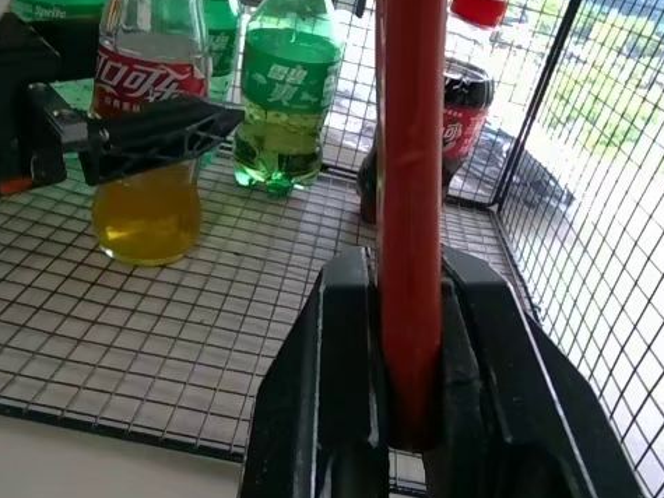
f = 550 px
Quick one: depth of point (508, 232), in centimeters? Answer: 38.5 cm.
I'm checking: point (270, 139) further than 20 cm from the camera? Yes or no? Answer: Yes.
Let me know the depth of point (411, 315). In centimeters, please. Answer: 6.5 cm.
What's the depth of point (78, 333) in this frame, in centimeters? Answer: 23.3 cm.
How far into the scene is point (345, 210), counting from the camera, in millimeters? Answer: 365 mm.
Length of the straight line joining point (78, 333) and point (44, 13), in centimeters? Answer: 17.6 cm.
